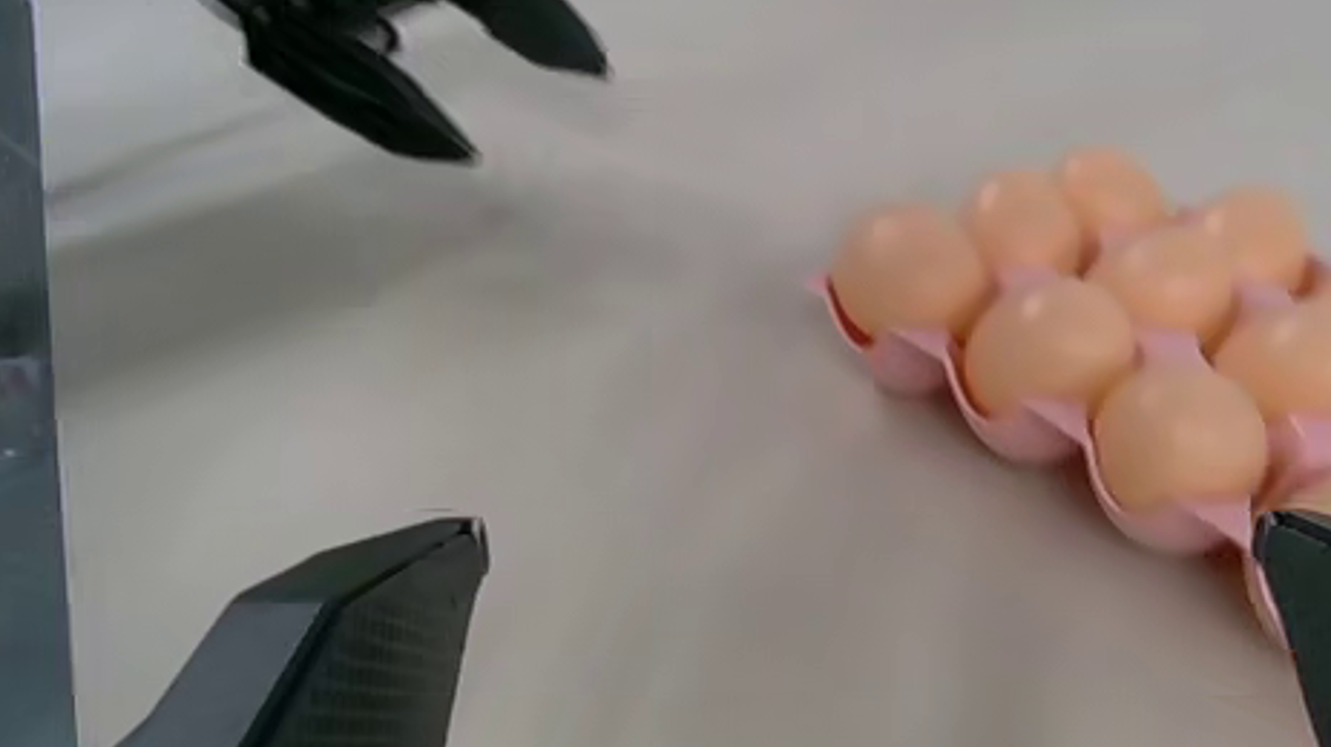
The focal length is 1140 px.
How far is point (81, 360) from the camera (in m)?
0.329
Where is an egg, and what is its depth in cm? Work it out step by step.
Position in the image: (1056, 337)
Endpoints: (964, 354), (1133, 336)
Size in pixels = √((1133 − 964)² + (354 − 336)²) = 170 px
Actual size ≈ 4.3 cm
Distance from the camera = focal length × actual size ÷ size in pixels = 1140 × 4.3 ÷ 170 = 28.8 cm
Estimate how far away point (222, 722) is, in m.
0.064
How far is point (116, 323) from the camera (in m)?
0.344
